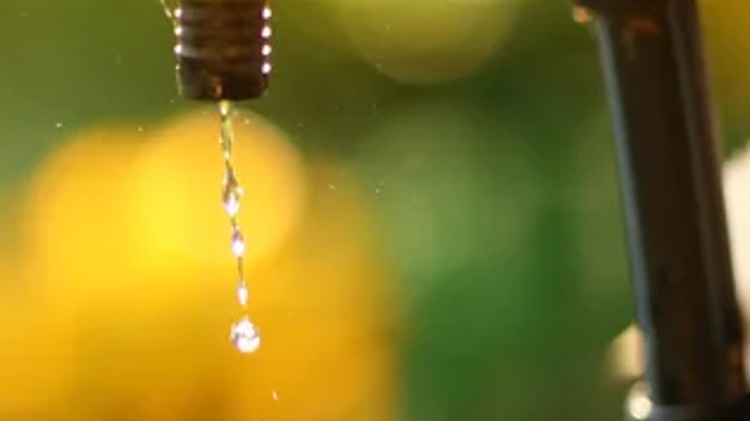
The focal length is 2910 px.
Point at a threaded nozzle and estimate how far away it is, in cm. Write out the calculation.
Position in the image: (222, 48)
Opposite edges: (222, 1), (225, 98)
Apparent size = √((225 - 222)² + (98 - 1)²) = 97 px
Actual size ≈ 2.0 cm
Depth = focal length × actual size / apparent size = 2910 × 2.0 / 97 = 60.0 cm
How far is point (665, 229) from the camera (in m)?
0.662
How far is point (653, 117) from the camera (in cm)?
65.7
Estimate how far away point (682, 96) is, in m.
0.657
